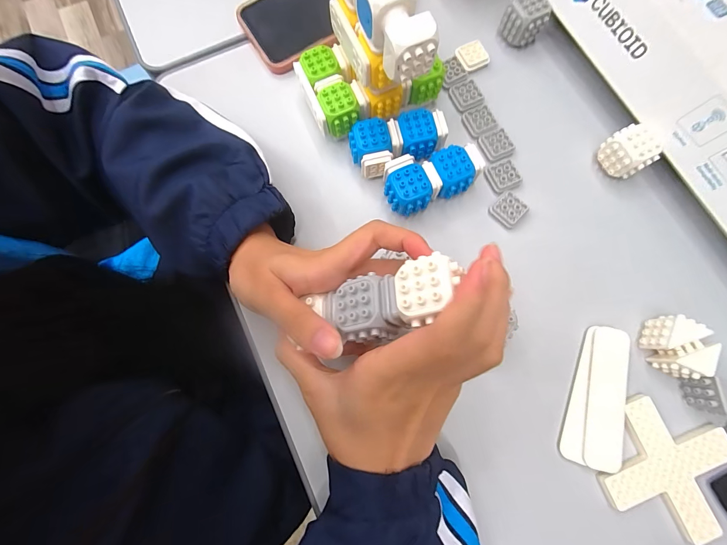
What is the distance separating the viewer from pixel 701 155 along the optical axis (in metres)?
0.267

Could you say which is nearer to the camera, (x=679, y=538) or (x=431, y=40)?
(x=431, y=40)

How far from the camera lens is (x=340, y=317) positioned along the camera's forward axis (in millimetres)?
186

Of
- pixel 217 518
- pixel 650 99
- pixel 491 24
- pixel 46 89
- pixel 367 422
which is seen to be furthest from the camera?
pixel 491 24

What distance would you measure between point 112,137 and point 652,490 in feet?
1.577

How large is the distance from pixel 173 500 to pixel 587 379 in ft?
1.014

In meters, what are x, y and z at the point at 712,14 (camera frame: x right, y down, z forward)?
(0.278, -0.205, 0.265)

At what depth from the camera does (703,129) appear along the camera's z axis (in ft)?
0.862

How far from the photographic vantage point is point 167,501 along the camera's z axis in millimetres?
206

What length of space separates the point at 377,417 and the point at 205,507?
145 millimetres

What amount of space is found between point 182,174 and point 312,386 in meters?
0.178

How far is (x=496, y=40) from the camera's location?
13.40 inches

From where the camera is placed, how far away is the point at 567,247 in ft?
0.988

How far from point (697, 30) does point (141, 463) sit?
51.0 cm

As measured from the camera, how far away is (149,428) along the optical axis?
0.725ft

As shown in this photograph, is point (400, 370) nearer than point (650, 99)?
Yes

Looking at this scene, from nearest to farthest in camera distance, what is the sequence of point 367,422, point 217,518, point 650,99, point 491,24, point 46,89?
point 367,422 → point 217,518 → point 46,89 → point 650,99 → point 491,24

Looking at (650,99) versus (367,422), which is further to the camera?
(650,99)

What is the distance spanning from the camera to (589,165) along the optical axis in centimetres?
31.2

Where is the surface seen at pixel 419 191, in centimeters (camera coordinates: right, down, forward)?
(4.6, -6.6, 27.0)

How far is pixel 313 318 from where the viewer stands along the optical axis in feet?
0.608

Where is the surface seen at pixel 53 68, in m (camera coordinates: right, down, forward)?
(-0.244, -0.161, 0.262)

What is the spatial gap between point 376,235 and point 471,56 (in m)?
0.251
